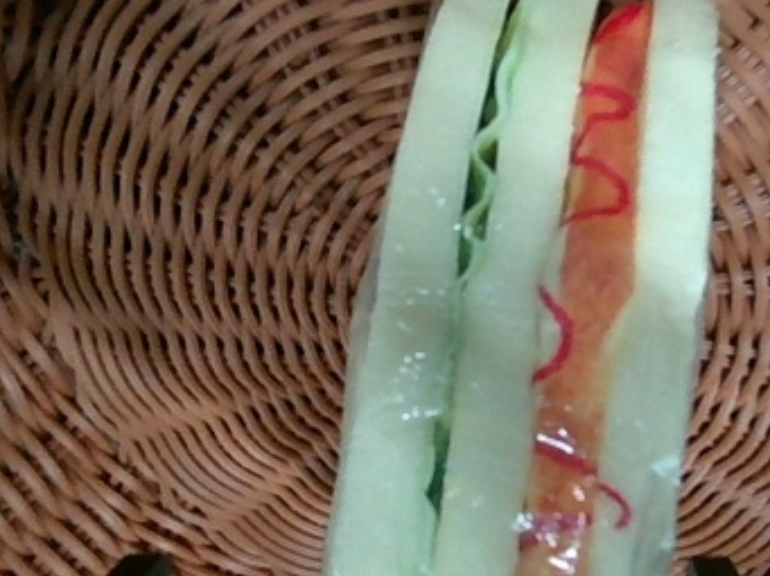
Starting from the current fingertip position, how should the arm move in the gripper frame to reach the sandwich at (527, 414) in cm? Round it.
2 centimeters right, 4 centimeters up and 3 centimeters back
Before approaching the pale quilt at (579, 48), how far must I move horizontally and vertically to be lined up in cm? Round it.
This photo doesn't show any pale quilt.
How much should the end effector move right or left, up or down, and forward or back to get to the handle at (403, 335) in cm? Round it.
I'd need a view that shows the handle, and this one doesn't.
